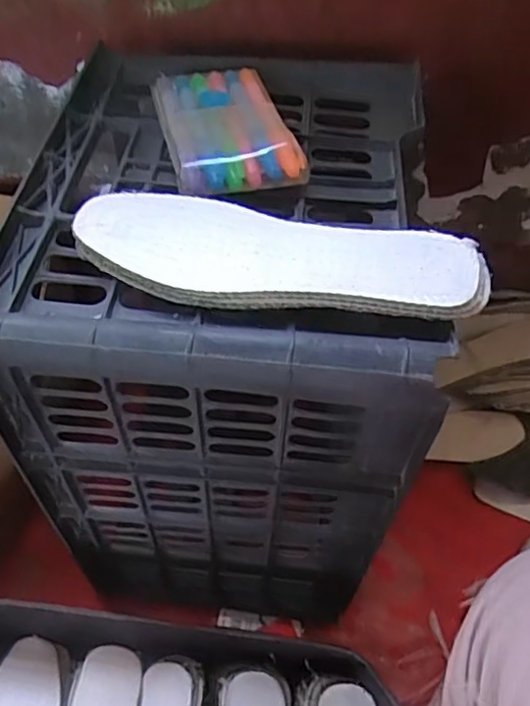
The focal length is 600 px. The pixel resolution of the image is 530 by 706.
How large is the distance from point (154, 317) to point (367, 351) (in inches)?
4.72

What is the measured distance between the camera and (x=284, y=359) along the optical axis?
311mm

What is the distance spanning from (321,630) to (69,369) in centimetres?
48.1

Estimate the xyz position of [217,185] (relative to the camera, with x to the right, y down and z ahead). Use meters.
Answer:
(-0.032, -0.111, 0.399)

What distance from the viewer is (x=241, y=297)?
332 millimetres

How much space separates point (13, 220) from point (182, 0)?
1.159ft

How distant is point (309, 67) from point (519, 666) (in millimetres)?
446

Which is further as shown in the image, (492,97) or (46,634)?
(492,97)

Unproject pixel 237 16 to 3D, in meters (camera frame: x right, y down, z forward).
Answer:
(-0.029, -0.340, 0.611)

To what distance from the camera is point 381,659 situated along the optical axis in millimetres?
653

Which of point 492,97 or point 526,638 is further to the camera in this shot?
point 492,97

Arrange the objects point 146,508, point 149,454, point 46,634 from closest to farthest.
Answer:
point 149,454
point 146,508
point 46,634

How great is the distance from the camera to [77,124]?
454mm

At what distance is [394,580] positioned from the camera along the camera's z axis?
692mm

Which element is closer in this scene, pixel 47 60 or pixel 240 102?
pixel 240 102

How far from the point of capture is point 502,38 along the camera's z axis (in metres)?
0.617

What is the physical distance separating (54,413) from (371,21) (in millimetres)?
486

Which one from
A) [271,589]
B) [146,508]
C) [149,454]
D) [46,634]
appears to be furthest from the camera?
[271,589]

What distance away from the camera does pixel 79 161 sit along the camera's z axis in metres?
0.423

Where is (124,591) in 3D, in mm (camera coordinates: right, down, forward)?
(-153, 259, 642)

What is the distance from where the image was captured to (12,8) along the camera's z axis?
23.30 inches

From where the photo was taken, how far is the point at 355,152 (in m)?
0.450

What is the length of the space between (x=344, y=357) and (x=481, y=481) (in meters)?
0.541
